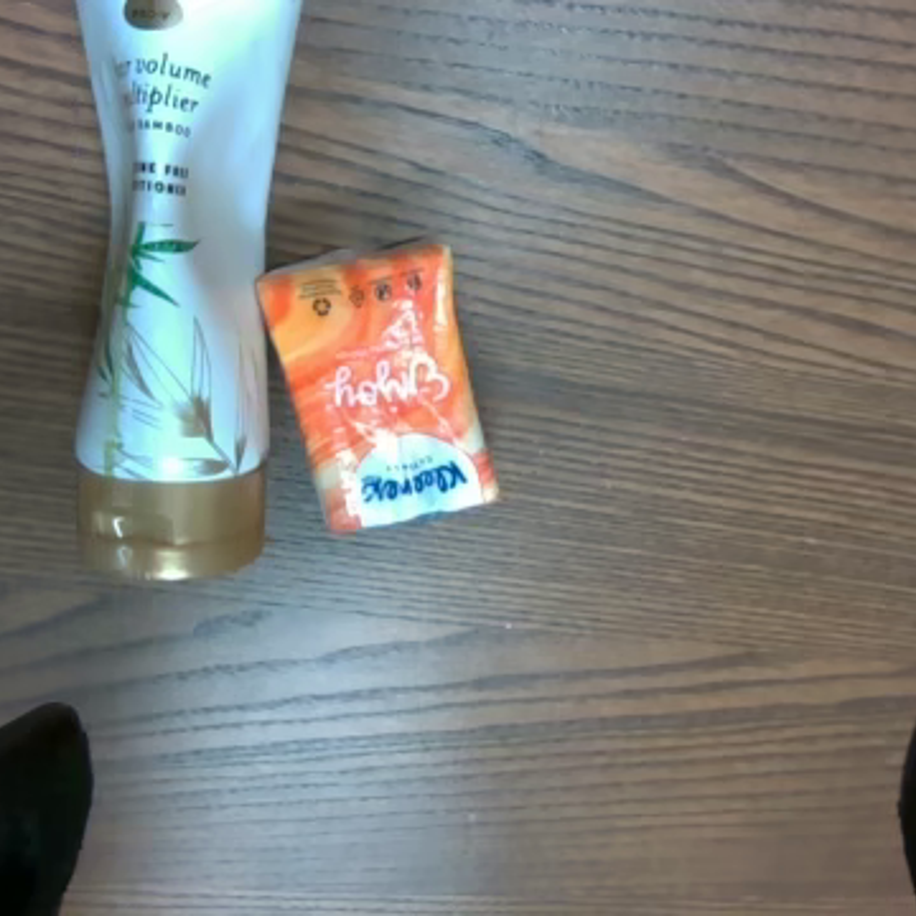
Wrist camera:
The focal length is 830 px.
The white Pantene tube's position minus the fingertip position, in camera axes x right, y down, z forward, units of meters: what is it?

-0.061, -0.119, 0.077

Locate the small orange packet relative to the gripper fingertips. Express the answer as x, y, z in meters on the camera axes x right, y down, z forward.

-0.031, -0.073, 0.120

